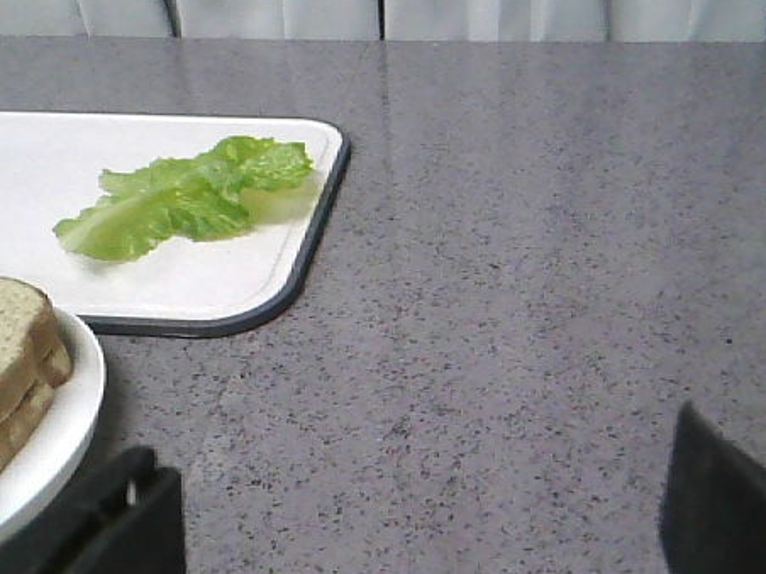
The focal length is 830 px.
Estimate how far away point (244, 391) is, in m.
0.385
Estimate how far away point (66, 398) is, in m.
0.375
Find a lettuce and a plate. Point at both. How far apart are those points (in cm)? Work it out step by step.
Lettuce: pixel (188, 197), depth ≈ 49.1 cm
Plate: pixel (60, 434), depth ≈ 35.7 cm
Offset across the image ≈ 11.5 cm
Depth offset = 49.1 - 35.7 = 13.4 cm
Distance = √(offset across the image² + depth offset²) = √(11.5² + 13.4²) = 17.7 cm
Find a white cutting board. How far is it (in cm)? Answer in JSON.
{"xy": [2, 190], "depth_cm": 53.7}
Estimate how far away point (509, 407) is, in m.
0.371
